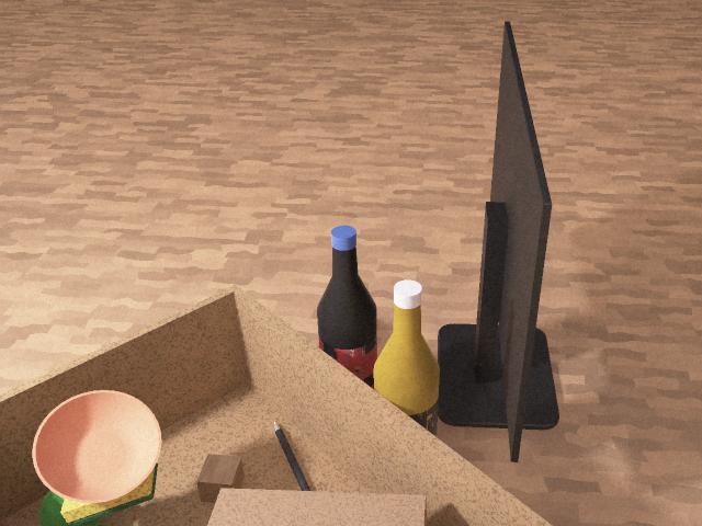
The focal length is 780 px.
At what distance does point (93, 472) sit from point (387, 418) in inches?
12.85

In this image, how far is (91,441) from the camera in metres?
0.891

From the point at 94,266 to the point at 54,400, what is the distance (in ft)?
1.703

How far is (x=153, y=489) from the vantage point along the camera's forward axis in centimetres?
87.3

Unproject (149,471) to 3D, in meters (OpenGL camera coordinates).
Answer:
(-0.215, -0.224, -0.851)

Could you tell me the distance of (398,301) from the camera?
2.721ft

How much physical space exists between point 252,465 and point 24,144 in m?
1.185

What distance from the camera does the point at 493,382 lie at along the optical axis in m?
1.127

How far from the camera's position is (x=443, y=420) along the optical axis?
107.3 centimetres

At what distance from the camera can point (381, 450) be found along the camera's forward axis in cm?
91.3

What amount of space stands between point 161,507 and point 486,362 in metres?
0.473

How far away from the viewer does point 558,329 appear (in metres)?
1.239

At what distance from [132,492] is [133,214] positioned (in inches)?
32.54

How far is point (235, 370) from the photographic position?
1.127m

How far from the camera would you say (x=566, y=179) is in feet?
5.448

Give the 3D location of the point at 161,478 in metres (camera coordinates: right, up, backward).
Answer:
(-0.241, -0.275, -1.013)

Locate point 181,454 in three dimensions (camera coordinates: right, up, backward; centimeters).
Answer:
(-22.3, -25.3, -104.5)

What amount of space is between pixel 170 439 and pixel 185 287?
360 mm
